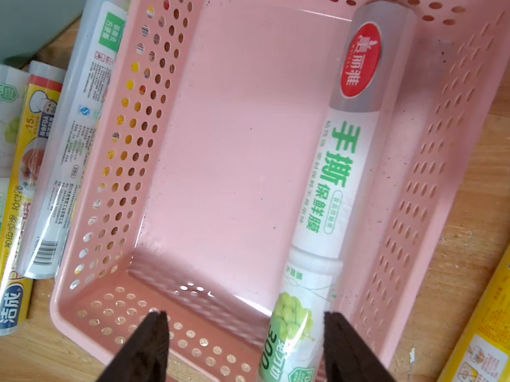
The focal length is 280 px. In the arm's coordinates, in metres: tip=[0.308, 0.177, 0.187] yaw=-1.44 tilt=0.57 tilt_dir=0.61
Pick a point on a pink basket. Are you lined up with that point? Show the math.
Pink basket: at (236, 29)
Going straight down, the gripper lands at: (300, 247)
Gap right in the picture ≈ -0.068 m
Gap up in the picture ≈ 0.193 m
Picture right, in the arm's axes = (cos(yaw), sin(yaw)) = (cos(-1.44), sin(-1.44)) = (0.130, -0.991)
Picture up, in the arm's axes = (-sin(yaw), cos(yaw)) = (0.991, 0.130)
Move = gap right × picture right + gap up × picture up = -0.068 × (0.130, -0.991) + 0.193 × (0.991, 0.130) = (0.182, 0.092) m
Goal = tip + move = (0.308, 0.177) + (0.182, 0.092) = (0.490, 0.269) m
Distance to move = √(0.182² + 0.092²) = 0.204 m
Lined up (within 0.02 m)? 0.204 ≥ 0.02, so no
